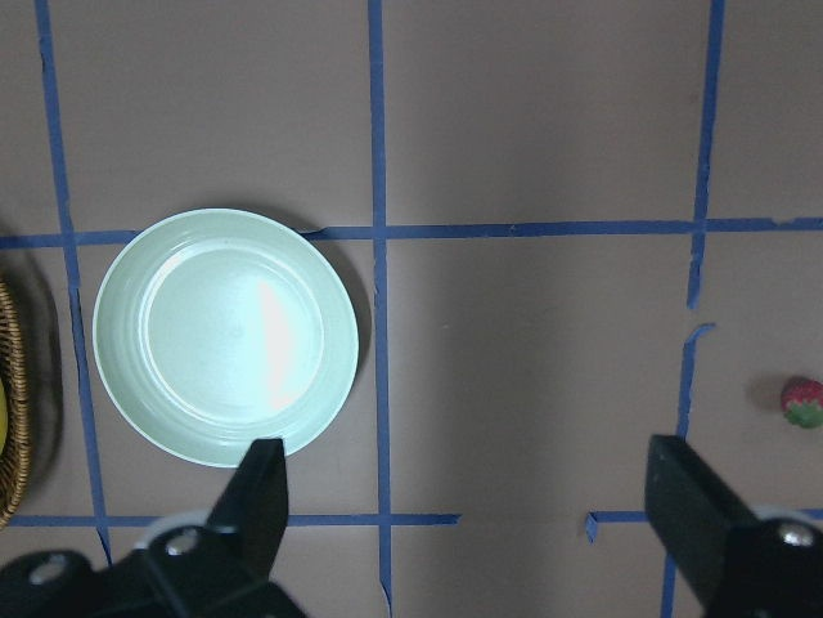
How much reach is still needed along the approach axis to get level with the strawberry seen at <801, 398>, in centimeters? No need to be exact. 28 centimeters
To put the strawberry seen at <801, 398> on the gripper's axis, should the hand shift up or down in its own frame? down
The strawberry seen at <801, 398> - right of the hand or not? yes
